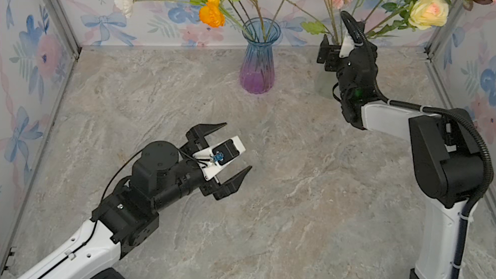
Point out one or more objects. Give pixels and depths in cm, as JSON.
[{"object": "blue purple glass vase", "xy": [257, 76], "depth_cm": 108.3}]
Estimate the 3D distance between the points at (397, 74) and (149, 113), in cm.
76.9
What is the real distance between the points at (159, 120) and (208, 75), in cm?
21.5
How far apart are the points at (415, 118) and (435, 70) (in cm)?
76.1
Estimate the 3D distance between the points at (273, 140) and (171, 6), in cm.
51.1
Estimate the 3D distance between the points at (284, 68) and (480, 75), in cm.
55.0
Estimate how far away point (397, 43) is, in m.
1.27
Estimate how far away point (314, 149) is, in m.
1.00
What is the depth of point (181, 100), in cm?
110.6
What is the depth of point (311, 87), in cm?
113.7
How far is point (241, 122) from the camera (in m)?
1.06
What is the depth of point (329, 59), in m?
0.92
